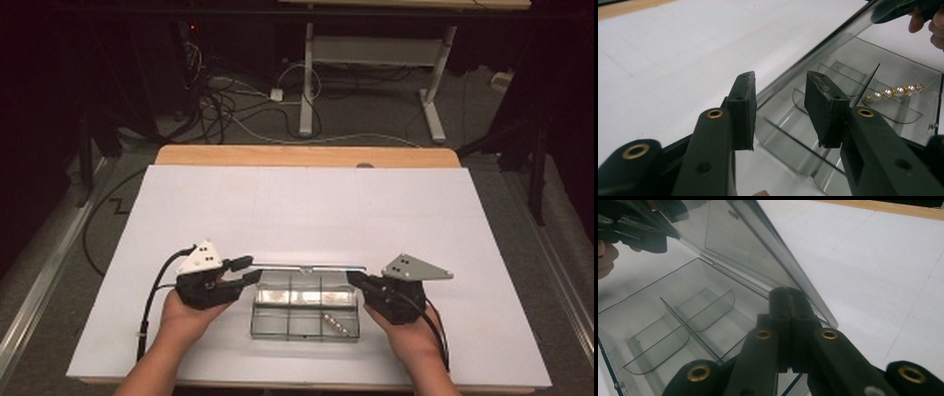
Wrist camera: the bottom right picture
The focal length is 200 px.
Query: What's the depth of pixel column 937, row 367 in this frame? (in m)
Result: 0.153 m
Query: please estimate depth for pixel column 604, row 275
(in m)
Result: 0.242 m
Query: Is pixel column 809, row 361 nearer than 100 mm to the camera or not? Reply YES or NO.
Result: YES
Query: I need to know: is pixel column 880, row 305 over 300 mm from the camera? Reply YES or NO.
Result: NO
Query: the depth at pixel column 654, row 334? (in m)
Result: 0.212 m
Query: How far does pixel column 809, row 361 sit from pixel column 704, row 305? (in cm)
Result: 18.8 cm
